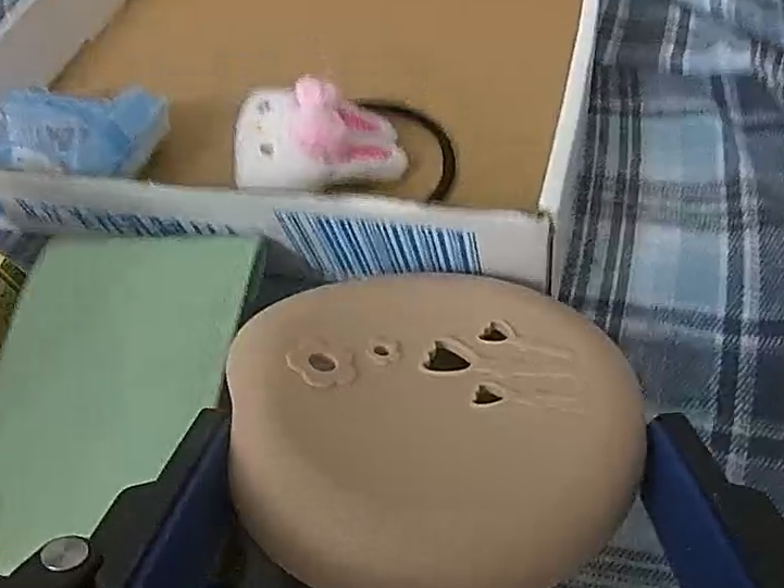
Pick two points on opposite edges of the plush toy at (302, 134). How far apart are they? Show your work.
Actual span ≈ 4.9 cm
Edge pixels: (233, 134), (397, 134)
Apparent span = 397 − 233 = 164 px
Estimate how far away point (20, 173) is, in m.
0.17
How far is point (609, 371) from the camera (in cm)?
12.0
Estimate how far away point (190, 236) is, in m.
0.17
